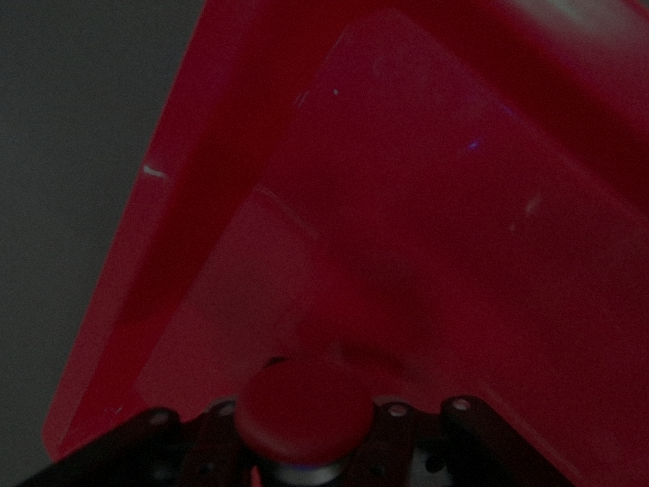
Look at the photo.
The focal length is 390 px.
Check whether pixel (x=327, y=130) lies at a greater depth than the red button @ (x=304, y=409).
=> Yes.
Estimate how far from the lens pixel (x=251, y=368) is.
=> 18.5cm.
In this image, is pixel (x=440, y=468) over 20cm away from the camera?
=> No.
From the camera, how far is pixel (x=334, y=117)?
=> 12.5cm.
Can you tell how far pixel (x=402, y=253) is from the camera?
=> 13.4cm.
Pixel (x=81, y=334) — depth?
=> 17.7cm.
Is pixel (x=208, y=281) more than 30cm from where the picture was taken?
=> No.
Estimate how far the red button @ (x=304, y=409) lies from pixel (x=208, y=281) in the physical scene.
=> 9.0cm.
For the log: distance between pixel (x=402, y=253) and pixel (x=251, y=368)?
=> 9.7cm.
